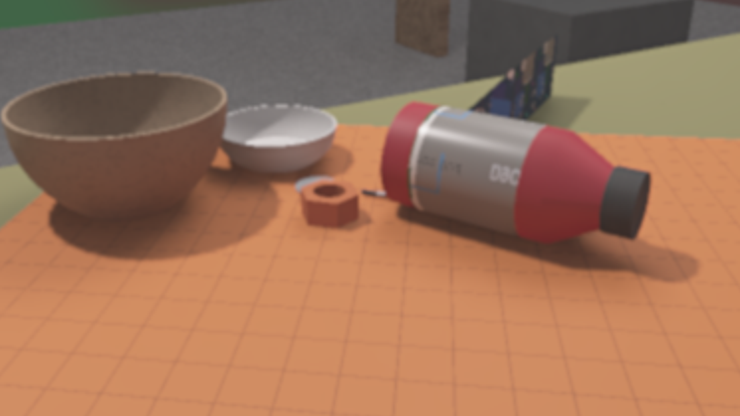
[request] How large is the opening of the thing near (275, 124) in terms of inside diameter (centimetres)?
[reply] 6.8
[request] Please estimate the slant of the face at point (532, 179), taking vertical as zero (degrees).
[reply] 26
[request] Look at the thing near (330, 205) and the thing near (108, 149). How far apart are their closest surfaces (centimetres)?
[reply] 4.5
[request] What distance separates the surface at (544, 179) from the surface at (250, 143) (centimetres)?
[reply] 19.7
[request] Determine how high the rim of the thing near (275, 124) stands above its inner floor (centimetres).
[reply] 1.8
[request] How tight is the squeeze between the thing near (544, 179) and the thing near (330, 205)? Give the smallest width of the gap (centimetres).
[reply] 1.2
